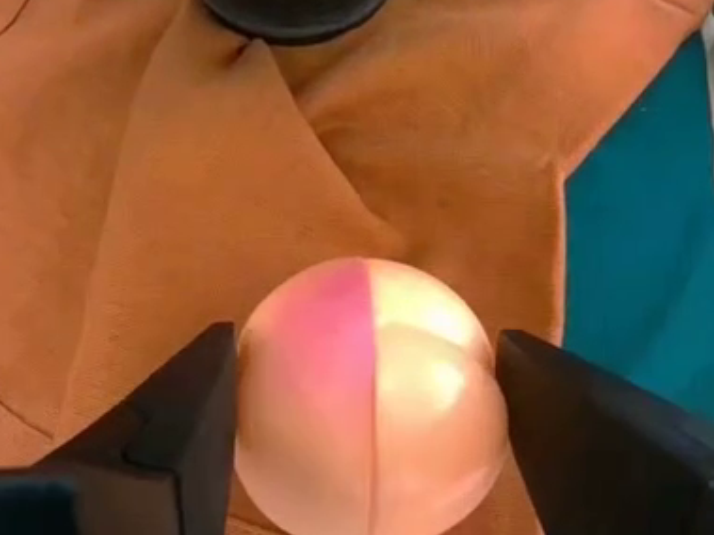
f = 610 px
(1) Nearer to camera: pixel (125, 281), or the peach located at (364, 402)? Return JSON.
Solution: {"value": "peach located at (364, 402)"}
(2) Measure the peach located at (364, 402) to the orange cloth located at (70, 191), straight line. [cm] Return JSON.
Solution: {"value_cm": 10.5}
(3) distance camera the orange cloth located at (70, 191)
[cm] Return JSON.
Solution: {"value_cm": 15.4}
(4) What's the distance to pixel (200, 34) from the camera position, in cm? Return JSON.
Solution: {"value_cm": 17.0}
(5) Checking: how far is pixel (643, 304) from my camera right now, in cm? Return JSON.
Solution: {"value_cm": 14.9}
